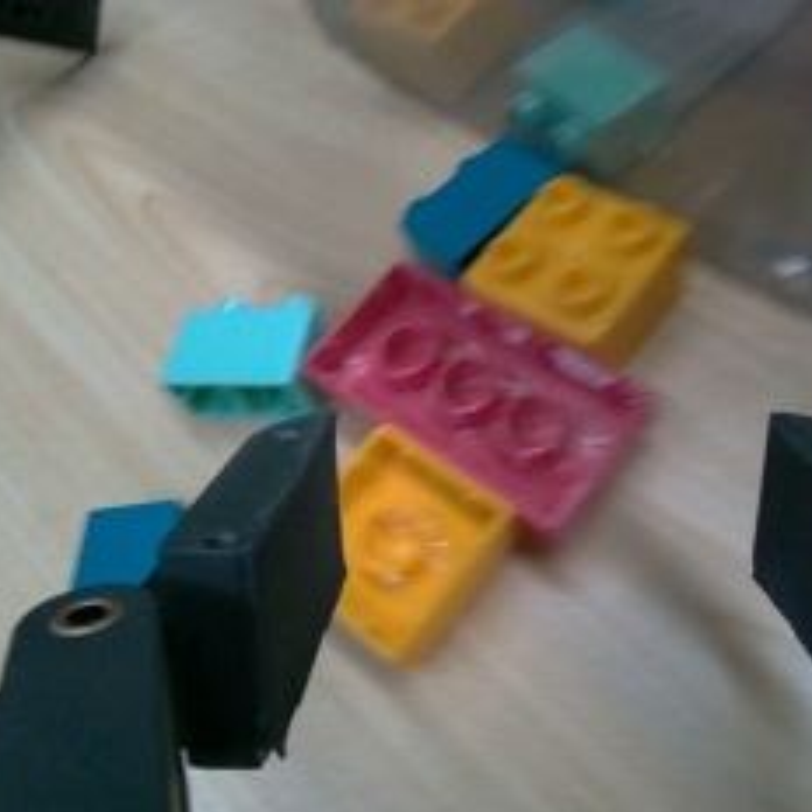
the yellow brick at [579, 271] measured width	0.035 m
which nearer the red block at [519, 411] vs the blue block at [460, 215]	The red block
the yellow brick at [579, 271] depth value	0.140 m
